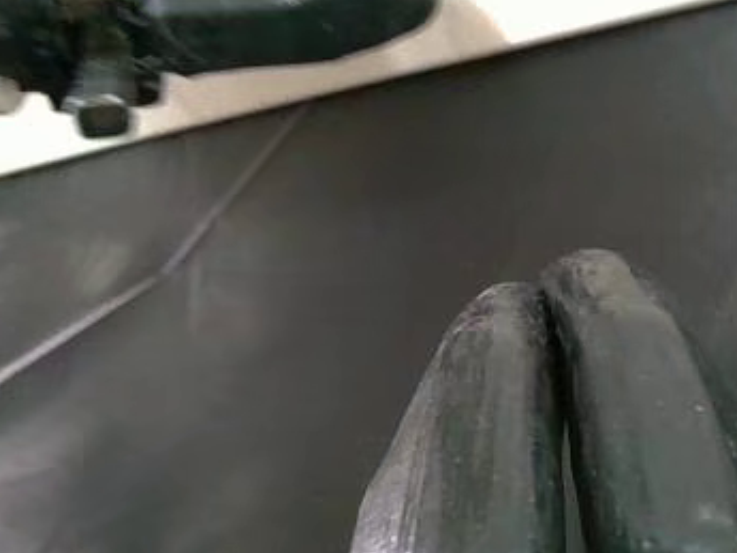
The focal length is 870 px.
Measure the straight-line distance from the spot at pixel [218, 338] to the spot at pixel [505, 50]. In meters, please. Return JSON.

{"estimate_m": 0.115}

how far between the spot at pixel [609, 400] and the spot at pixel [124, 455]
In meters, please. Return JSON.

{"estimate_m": 0.204}

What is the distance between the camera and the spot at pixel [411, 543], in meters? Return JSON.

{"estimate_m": 0.062}

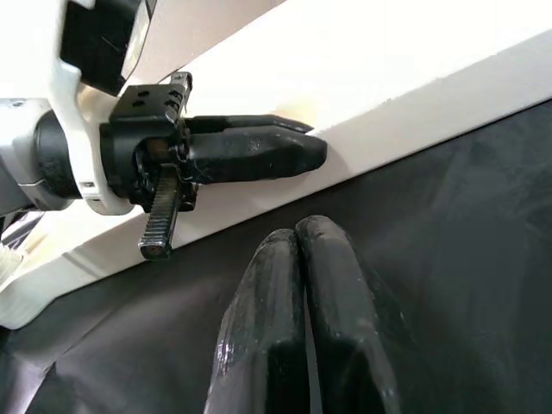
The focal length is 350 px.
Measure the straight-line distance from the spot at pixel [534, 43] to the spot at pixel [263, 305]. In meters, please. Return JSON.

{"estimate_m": 0.140}

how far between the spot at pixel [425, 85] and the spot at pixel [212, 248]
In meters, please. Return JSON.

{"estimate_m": 0.142}

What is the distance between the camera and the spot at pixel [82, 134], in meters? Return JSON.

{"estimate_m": 0.138}

